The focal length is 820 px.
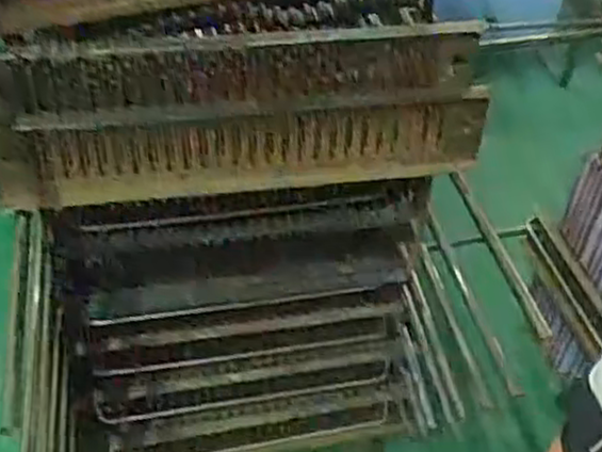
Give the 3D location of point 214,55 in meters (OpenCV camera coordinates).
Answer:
(-0.072, -0.142, 0.685)

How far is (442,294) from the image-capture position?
101.6 cm

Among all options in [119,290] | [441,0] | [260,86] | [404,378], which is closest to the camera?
[260,86]

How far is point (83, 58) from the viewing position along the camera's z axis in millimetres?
671

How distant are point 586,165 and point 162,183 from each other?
2.330ft

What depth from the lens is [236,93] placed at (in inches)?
27.77

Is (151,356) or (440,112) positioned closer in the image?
(440,112)

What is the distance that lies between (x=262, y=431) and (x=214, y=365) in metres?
0.105

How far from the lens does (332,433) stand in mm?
1024

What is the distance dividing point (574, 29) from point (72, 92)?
0.672 meters

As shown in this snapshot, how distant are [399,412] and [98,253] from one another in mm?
421

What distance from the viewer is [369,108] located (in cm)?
72.8

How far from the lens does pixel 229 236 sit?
91.5cm

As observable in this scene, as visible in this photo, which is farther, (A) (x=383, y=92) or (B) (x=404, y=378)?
(B) (x=404, y=378)

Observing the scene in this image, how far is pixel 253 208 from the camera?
2.943ft

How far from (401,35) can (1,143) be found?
350mm

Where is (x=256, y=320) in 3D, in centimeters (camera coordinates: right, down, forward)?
(-5.2, 11.0, 97.0)

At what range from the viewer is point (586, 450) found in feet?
1.286

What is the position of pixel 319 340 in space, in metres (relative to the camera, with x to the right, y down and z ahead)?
(0.022, 0.138, 0.995)

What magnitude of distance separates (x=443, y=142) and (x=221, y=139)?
0.206 m

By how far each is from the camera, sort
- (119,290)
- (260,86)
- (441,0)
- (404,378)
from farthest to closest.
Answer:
(404,378), (119,290), (441,0), (260,86)

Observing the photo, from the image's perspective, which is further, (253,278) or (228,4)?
(253,278)

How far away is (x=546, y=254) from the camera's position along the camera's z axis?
1258mm
